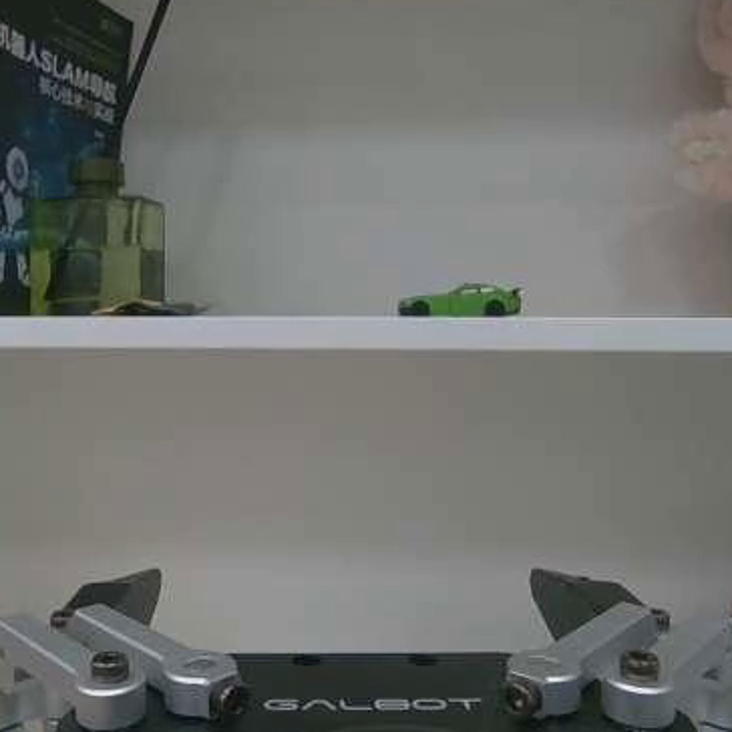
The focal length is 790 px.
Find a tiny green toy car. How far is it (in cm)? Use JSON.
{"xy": [471, 300], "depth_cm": 52.6}
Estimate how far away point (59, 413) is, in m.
0.721
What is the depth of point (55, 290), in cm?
58.6
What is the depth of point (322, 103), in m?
0.669
